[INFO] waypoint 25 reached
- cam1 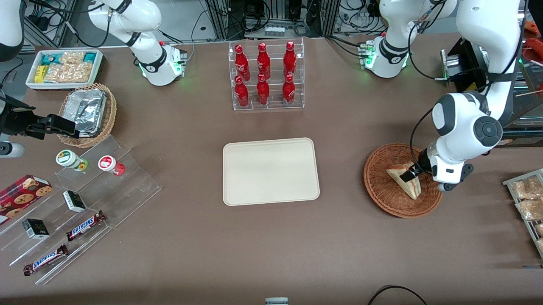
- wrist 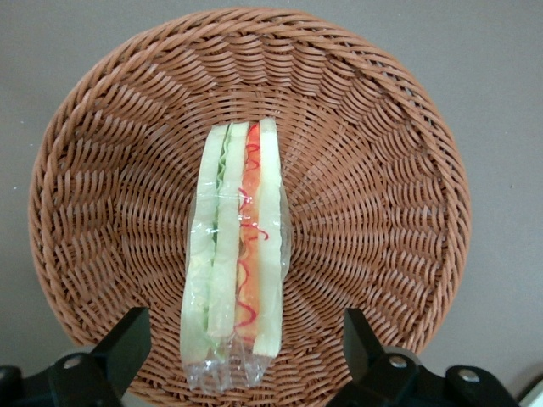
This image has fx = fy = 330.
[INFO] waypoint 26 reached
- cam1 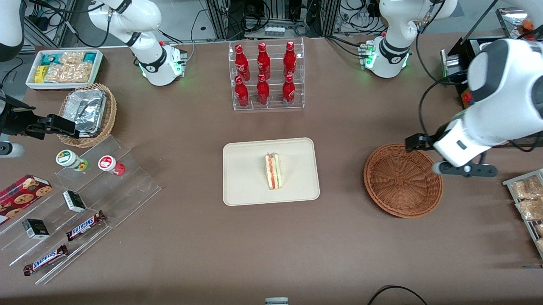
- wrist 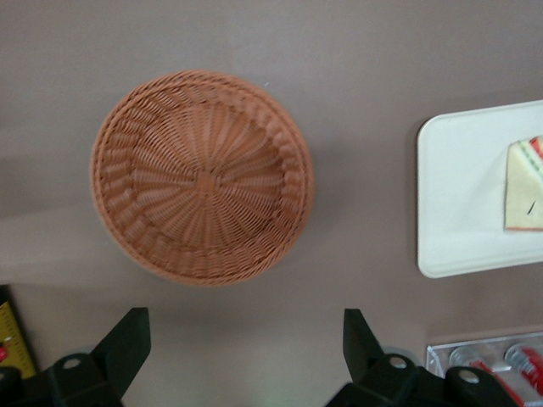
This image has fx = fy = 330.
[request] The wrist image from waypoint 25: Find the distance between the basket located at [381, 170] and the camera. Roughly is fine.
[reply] about 253 millimetres
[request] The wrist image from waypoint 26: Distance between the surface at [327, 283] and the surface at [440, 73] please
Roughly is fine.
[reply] about 359 millimetres
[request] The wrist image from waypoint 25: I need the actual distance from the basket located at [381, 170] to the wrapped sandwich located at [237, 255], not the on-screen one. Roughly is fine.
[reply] about 142 millimetres
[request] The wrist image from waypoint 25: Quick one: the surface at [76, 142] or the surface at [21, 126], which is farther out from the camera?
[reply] the surface at [21, 126]
